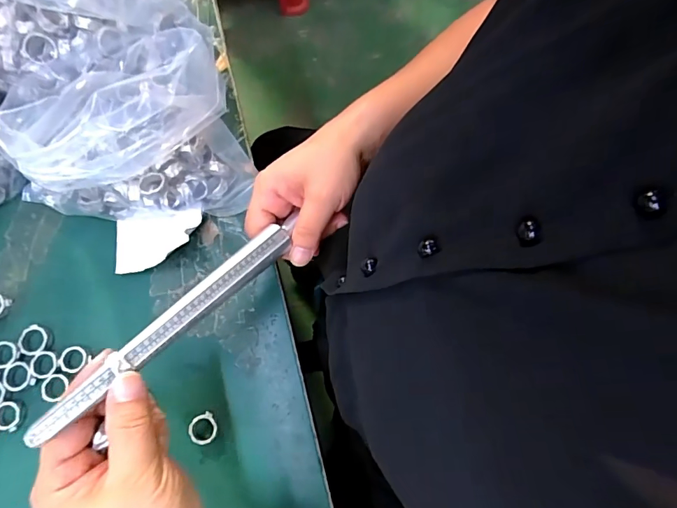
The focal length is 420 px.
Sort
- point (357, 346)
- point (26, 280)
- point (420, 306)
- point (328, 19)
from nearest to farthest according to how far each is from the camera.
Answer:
point (420, 306) < point (357, 346) < point (26, 280) < point (328, 19)

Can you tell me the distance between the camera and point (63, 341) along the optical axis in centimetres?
33.7

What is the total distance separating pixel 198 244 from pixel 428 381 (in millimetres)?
239

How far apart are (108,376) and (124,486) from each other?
0.181ft

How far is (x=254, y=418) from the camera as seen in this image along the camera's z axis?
1.075 ft

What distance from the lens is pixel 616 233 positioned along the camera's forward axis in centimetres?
15.7

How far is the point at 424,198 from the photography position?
0.221 meters

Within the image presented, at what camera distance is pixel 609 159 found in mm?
163

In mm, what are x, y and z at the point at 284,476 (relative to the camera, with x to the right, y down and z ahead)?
(-41, 167, 317)

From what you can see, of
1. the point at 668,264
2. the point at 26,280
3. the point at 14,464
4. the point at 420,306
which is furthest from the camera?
the point at 26,280

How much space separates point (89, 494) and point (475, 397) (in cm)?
19.4

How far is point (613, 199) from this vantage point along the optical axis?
0.160 m

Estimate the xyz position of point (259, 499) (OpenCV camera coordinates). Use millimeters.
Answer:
(-58, 181, 312)

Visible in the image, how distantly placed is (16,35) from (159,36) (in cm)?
10.4

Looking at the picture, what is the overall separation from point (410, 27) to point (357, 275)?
1284 millimetres

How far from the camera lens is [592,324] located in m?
0.155

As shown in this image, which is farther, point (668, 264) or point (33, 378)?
point (33, 378)

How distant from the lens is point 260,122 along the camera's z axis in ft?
4.101

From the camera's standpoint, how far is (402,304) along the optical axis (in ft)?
0.699

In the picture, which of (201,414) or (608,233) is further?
(201,414)

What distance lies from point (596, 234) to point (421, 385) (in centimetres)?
9.8

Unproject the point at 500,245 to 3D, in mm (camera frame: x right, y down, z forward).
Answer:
(70, -3, 184)

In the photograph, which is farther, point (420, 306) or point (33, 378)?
point (33, 378)
